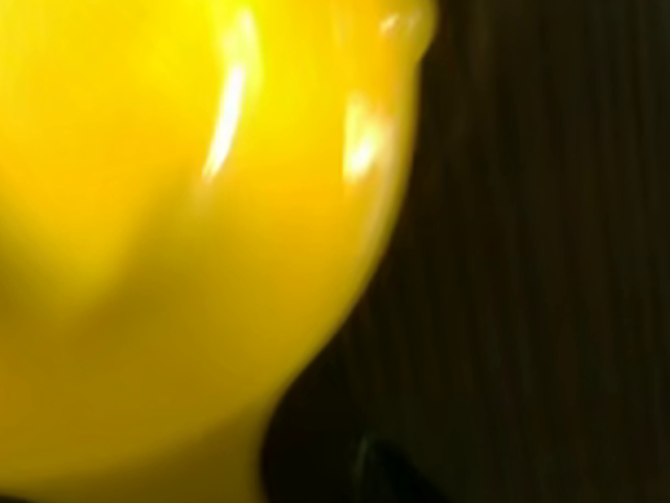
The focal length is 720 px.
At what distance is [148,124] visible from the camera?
0.08 m

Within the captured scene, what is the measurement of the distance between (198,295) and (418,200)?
3.1 centimetres

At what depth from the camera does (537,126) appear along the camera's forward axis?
96 mm

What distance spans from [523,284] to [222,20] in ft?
0.18

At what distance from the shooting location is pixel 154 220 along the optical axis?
3.16 inches

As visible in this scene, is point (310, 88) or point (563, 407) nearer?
point (310, 88)

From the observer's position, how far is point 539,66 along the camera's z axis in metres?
0.09

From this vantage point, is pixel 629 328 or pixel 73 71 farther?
pixel 629 328

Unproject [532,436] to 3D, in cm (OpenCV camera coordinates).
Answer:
(2.8, 2.6, 10.9)

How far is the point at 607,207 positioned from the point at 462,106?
0.082ft

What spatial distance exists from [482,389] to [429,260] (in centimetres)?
2.1

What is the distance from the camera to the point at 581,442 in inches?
4.40

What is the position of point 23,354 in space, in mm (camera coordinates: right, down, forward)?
(-36, 12, 78)

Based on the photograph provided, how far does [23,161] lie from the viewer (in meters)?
0.08

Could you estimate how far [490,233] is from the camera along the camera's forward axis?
9.8 centimetres

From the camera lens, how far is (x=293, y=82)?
7.7 cm

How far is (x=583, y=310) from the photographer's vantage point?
105 millimetres

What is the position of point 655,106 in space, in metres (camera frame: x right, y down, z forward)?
(0.040, -0.019, 0.099)

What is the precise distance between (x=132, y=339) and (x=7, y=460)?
0.062 ft

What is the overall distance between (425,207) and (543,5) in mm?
28

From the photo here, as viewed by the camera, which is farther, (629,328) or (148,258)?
(629,328)
